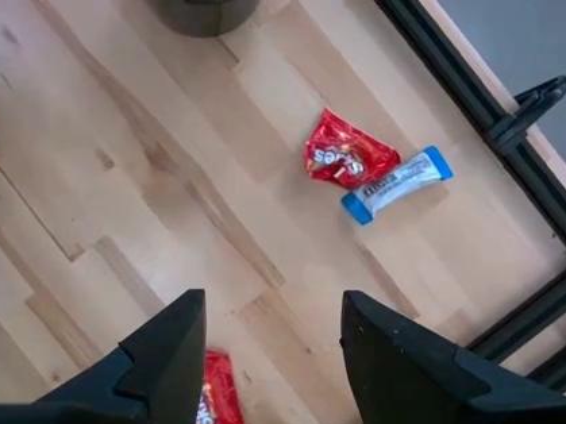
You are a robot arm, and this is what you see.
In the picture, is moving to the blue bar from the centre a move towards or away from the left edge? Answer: Away from.
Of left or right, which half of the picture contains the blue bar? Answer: Right.
